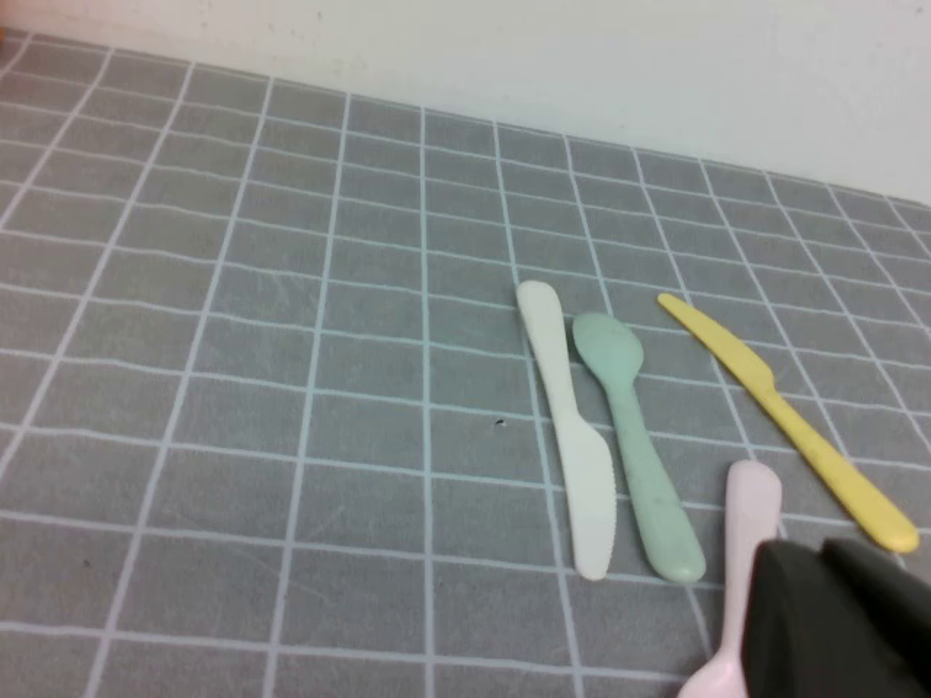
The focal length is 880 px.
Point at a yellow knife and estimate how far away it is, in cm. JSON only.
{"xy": [867, 505], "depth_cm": 39.2}
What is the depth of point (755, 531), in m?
0.36
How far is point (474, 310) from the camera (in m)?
0.44
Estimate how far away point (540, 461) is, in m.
0.37
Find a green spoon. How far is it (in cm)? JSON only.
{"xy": [608, 348], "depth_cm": 43.4}
